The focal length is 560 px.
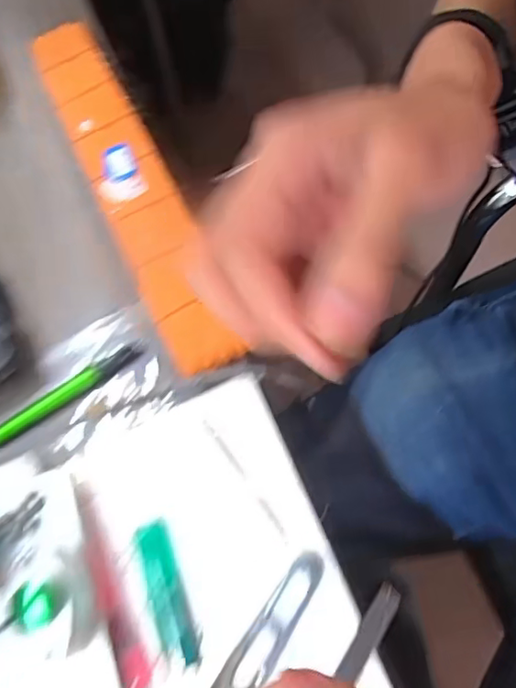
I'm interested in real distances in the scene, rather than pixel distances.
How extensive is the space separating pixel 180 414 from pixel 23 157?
0.849ft

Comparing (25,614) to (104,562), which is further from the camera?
(104,562)

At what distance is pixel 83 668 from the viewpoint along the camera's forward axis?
0.342 m

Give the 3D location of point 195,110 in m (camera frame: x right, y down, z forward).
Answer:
(-0.160, -0.609, 1.401)

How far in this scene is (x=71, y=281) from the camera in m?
0.435

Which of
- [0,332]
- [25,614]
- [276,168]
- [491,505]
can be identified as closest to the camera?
[276,168]

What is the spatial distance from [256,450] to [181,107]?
122.3cm

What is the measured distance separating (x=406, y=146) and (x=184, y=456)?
26.5 cm

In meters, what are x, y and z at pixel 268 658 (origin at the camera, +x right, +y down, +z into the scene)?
(0.009, 0.166, 0.340)

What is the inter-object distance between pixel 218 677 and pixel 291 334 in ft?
0.811

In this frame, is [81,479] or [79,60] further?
[79,60]

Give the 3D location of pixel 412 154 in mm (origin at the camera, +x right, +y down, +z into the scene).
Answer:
(50, -61, 168)

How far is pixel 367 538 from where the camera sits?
0.499m

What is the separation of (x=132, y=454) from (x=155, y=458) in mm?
15

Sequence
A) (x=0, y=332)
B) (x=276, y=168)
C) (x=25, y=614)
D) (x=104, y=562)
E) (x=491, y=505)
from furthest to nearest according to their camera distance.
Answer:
(x=491, y=505) → (x=0, y=332) → (x=104, y=562) → (x=25, y=614) → (x=276, y=168)

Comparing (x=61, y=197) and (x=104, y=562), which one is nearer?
(x=104, y=562)

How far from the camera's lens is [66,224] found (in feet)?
1.445

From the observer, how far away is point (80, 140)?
44.8cm

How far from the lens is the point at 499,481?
43.4 centimetres

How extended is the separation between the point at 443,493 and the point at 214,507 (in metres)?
0.192

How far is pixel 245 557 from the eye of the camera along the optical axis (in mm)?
358

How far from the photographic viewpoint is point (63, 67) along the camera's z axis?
47.3 centimetres

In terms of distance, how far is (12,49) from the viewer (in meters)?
0.512
